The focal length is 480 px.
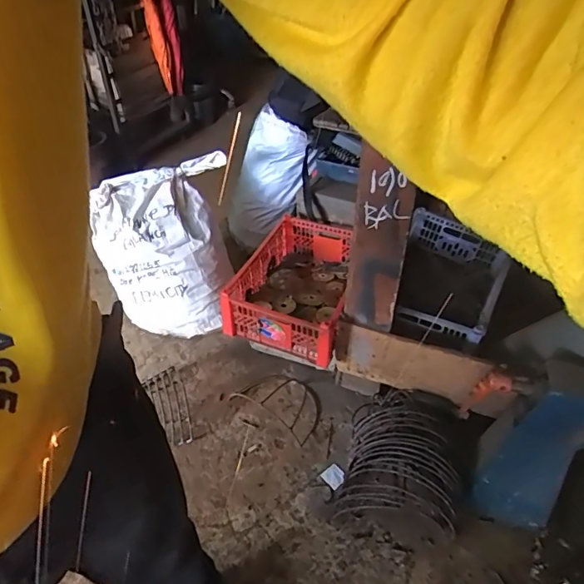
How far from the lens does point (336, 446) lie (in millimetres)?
1249

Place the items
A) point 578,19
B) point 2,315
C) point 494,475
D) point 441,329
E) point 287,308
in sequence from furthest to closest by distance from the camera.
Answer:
point 287,308 > point 441,329 > point 494,475 > point 2,315 > point 578,19

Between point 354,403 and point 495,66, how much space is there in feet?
4.335

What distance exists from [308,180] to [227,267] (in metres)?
0.377

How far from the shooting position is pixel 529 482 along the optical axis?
3.328 ft

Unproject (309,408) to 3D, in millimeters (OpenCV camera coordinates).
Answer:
(50, 326, 1340)

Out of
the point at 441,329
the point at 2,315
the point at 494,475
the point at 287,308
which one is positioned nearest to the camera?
the point at 2,315

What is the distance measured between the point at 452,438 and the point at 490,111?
112.2 centimetres

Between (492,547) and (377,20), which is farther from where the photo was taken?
(492,547)

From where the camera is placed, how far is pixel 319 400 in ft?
4.495

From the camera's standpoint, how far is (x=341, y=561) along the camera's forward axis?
1.052 m

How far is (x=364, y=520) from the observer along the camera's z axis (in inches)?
43.71

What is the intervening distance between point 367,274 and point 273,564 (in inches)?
26.51

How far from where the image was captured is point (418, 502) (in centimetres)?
107.1

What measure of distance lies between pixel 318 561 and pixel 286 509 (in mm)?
133

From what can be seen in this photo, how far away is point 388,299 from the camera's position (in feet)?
3.678

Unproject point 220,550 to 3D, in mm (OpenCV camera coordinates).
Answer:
(-158, 572, 1057)

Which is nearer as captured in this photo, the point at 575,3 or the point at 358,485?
the point at 575,3

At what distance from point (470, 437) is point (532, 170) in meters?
1.133

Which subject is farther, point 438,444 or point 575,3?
point 438,444

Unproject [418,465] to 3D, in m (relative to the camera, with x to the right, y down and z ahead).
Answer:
(0.292, 0.399, 1.097)

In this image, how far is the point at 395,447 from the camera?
1131mm

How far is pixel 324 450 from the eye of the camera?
124.7cm
